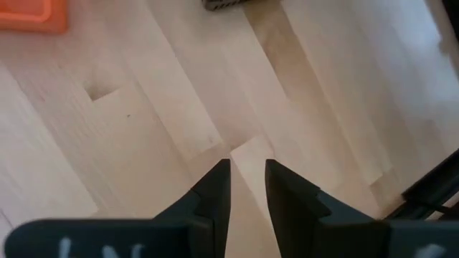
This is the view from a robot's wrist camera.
What move in the plane at right angles to the fingers makes the tool tip face the orange basket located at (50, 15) head-on?
[A] 157 mm to the right, then 77 mm down
[B] 157 mm to the right, then 77 mm up
[C] 157 mm to the left, then 77 mm up
[D] 157 mm to the left, then 77 mm down
C
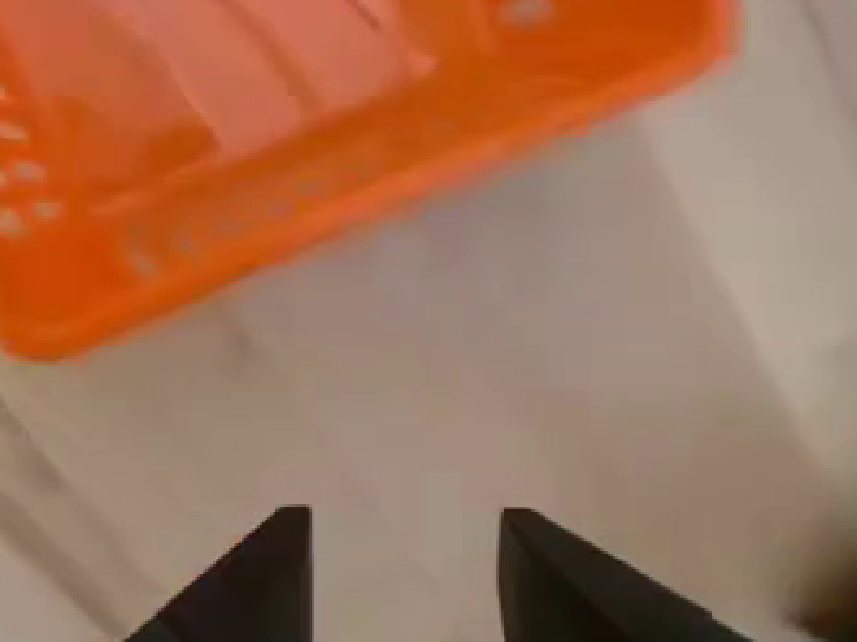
What move in the plane at right angles to the fingers makes the tool tip face the orange basket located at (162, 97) head-on?
[A] 44 mm to the left, then 53 mm down
[B] 44 mm to the right, then 53 mm up
[C] 44 mm to the left, then 53 mm up
[D] 44 mm to the right, then 53 mm down
C
